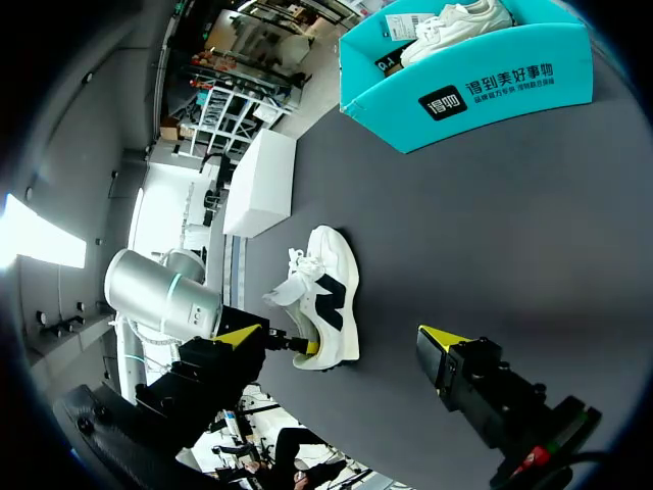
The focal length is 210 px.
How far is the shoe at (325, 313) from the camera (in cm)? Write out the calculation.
Actual size ≈ 23.9 cm
Endpoints: (296, 250), (347, 360)
Size in the image = √((347 − 296)² + (360 − 250)²) = 121 px
Distance from the camera = focal length × actual size ÷ size in the image = 210 × 23.9 ÷ 121 = 41.5 cm
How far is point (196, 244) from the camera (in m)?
3.42
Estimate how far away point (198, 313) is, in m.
0.23
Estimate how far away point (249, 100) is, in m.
2.71
